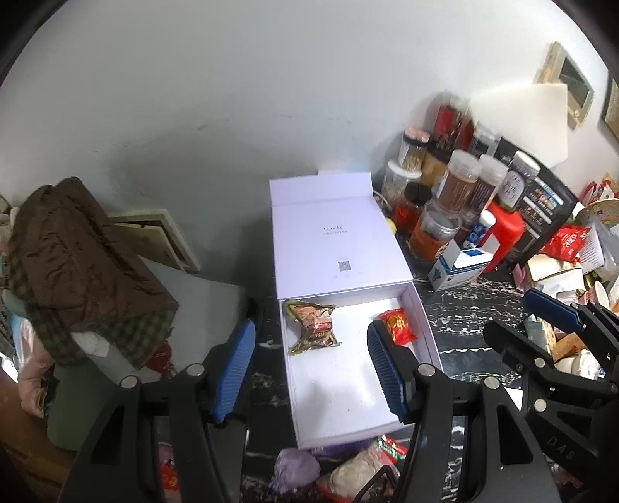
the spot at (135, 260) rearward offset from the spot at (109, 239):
8.4 cm
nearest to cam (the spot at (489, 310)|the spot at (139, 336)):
The spot at (489, 310)
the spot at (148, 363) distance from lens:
57.1 cm
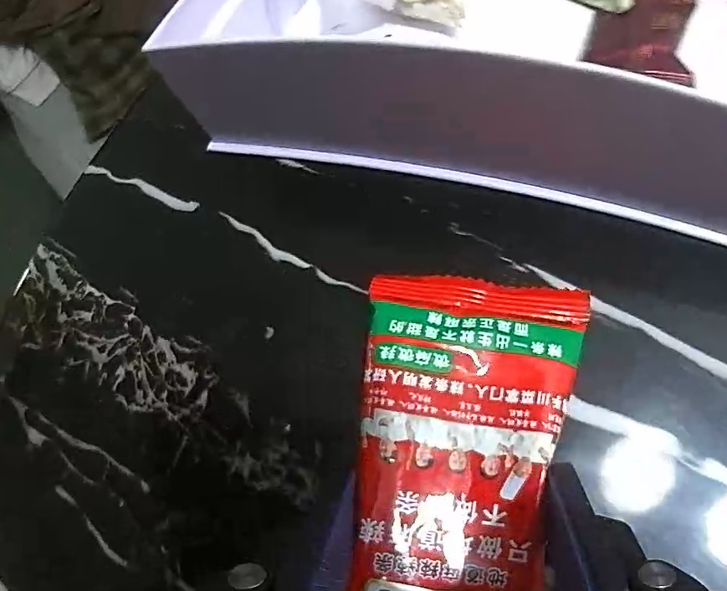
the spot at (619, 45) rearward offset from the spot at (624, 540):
7.7 cm
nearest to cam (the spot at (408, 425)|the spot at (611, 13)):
The spot at (408, 425)
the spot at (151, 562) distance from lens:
14.6 cm
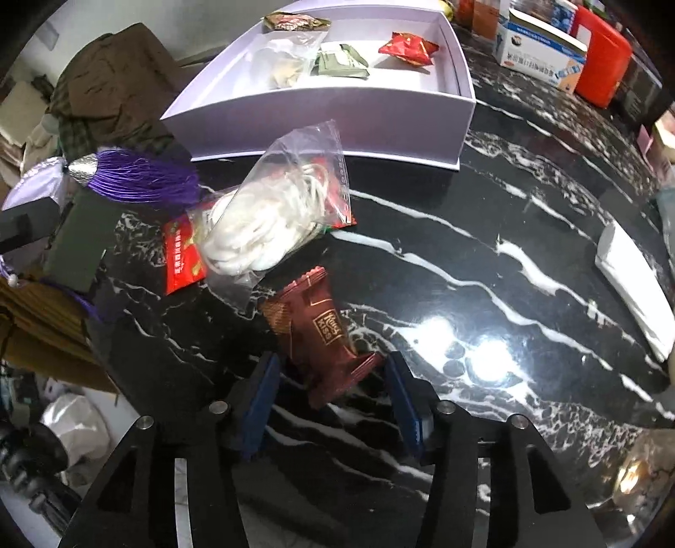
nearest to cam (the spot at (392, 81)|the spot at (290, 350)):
The spot at (290, 350)
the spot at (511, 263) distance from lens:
12.7 cm
